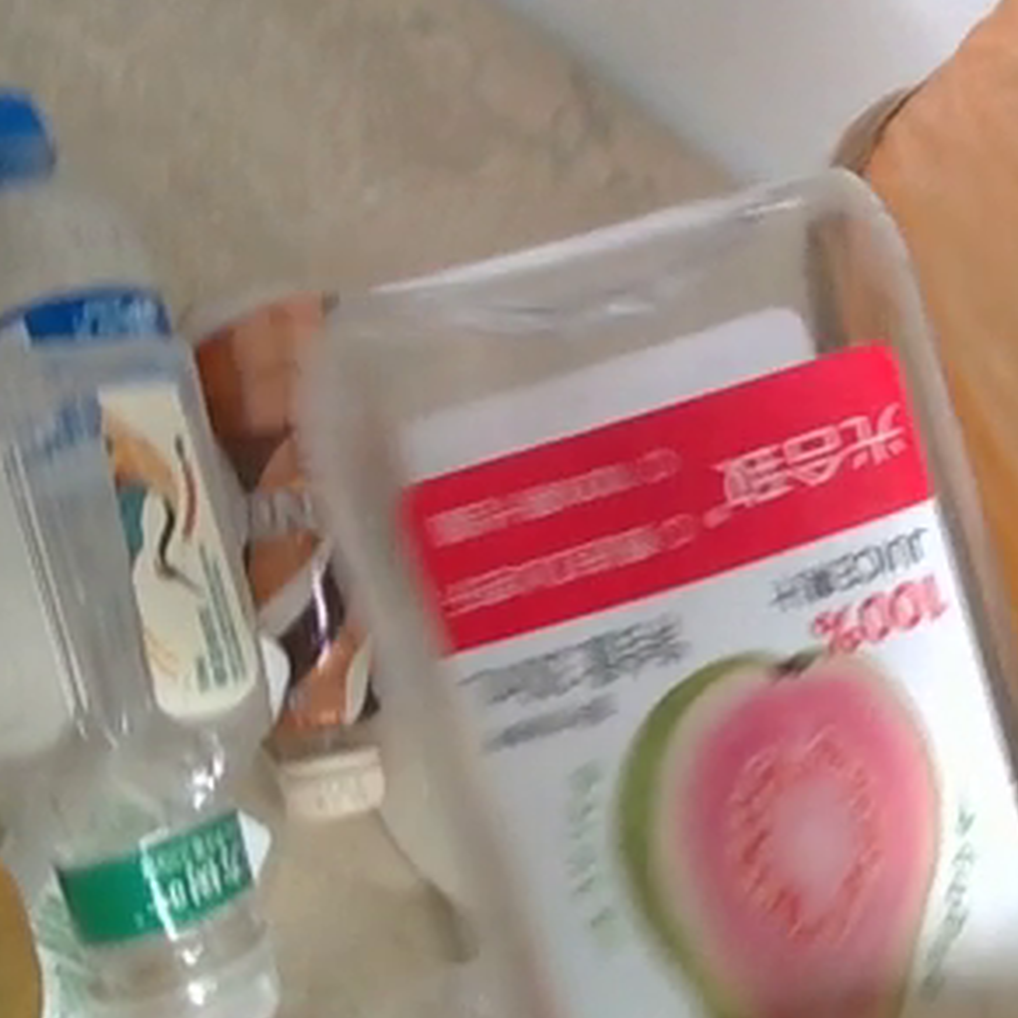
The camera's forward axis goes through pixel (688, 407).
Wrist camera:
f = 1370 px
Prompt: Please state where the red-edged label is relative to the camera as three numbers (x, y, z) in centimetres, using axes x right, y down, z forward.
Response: [-0.7, 1.0, 13.4]

